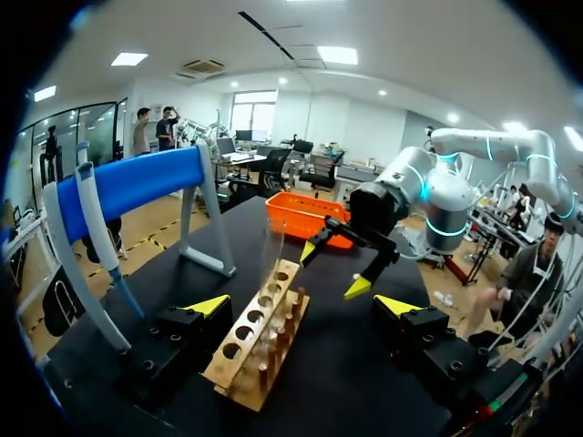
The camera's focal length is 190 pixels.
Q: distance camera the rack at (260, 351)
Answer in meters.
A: 0.24
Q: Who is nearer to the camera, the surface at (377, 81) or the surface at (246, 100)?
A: surface at (377, 81)
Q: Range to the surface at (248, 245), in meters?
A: 0.52
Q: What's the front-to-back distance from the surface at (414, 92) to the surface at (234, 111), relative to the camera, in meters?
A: 2.67
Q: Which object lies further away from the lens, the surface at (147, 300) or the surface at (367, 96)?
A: surface at (367, 96)
